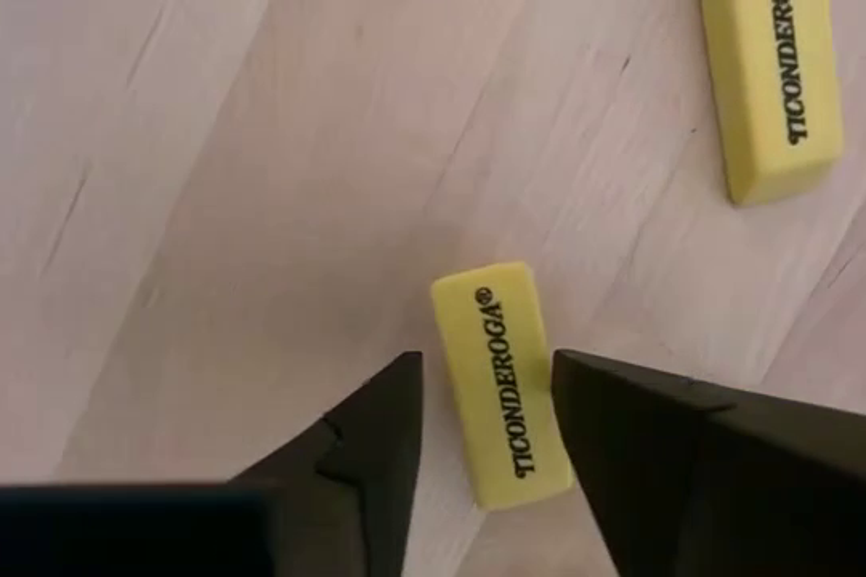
Distance from the fingertips to the yellow eraser at pixel (x=497, y=380): 0.1 inches.
